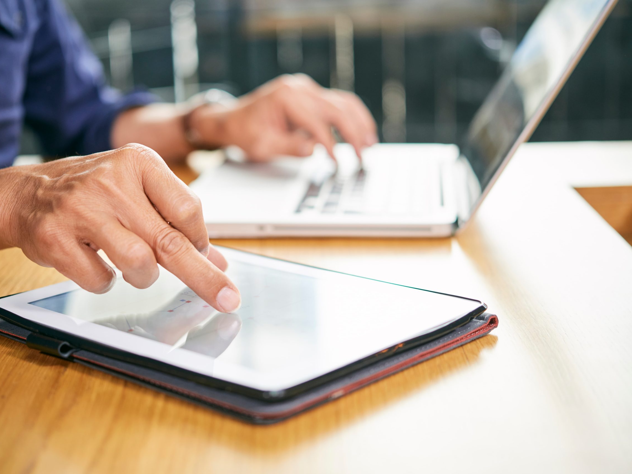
depth order the laptop keyboard vs the tablet case located at x=243, y=402 - farther: laptop keyboard
z offset the spot at x=95, y=293 from the spot at x=411, y=397 (cm): 8.2
camera proximity the spot at x=8, y=102 vs the tablet: tablet
range to the spot at x=52, y=107 (cm): 108.0
the laptop keyboard located at x=375, y=192 ↔ the spot at x=411, y=397 distance (cm): 36.1
